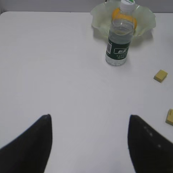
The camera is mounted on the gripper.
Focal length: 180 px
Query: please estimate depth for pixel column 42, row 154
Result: 10.1 centimetres.
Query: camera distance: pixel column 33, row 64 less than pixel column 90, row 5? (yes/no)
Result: Yes.
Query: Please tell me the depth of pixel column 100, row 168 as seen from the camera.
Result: 33.0 centimetres.
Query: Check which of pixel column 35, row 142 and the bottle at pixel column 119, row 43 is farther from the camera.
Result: The bottle at pixel column 119, row 43.
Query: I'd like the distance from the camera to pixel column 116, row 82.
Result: 46.0 centimetres.
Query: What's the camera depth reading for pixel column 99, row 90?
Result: 44.2 centimetres.
